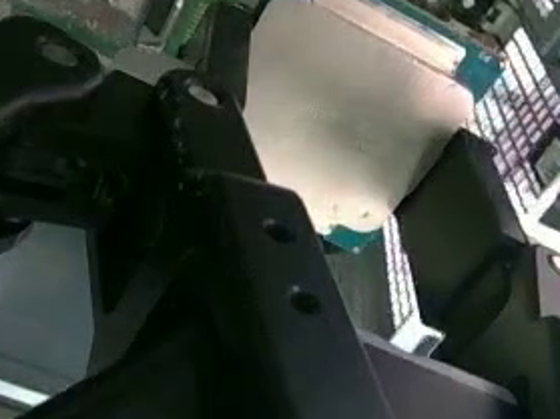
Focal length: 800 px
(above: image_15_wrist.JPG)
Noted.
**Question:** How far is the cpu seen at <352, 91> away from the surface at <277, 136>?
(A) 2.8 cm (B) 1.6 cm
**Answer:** B

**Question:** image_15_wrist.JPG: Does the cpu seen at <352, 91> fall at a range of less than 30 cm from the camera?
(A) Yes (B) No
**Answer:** A

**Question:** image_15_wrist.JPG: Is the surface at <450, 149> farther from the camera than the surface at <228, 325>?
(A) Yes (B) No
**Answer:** A

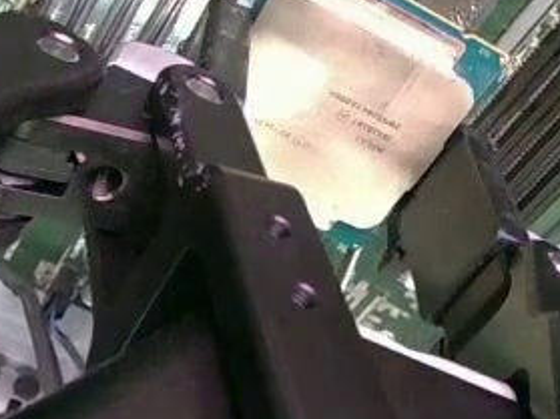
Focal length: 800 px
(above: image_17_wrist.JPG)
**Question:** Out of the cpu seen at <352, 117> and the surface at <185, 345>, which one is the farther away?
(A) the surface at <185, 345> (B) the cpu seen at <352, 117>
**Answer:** B

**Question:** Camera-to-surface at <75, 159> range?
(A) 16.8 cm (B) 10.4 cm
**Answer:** B

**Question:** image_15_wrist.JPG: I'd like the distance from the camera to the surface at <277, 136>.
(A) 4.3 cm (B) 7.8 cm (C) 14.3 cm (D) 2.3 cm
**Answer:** C

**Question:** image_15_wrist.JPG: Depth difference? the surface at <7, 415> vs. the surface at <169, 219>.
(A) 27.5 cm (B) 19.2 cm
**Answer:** B

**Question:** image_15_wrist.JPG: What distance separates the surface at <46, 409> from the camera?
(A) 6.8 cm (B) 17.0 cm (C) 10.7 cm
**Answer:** A

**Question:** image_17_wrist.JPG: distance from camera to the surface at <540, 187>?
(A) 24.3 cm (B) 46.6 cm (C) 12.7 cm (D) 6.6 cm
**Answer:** A

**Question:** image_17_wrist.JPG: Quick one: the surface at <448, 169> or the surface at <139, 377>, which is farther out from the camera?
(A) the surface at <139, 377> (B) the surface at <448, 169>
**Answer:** B

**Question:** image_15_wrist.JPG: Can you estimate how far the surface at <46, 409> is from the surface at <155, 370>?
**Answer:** 1.1 cm

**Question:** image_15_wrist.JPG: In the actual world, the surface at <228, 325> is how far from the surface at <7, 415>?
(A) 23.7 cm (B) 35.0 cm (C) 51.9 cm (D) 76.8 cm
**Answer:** A

